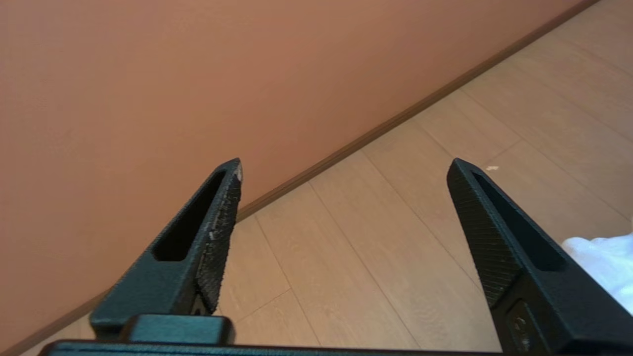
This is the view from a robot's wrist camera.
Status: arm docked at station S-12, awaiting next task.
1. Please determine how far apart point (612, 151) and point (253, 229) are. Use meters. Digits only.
1.031
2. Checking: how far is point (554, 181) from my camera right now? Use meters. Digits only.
0.855
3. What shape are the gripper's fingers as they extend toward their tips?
Tapered, narrowing toward the tips
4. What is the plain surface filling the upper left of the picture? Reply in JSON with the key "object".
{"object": "wall"}
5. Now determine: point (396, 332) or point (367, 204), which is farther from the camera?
point (367, 204)
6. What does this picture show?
Two dark gripper fingers are held above a light wood-look floor beside a plain orange-brown wall, with a bit of white cloth-like material at the right edge.
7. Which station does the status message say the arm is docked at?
Station S-12
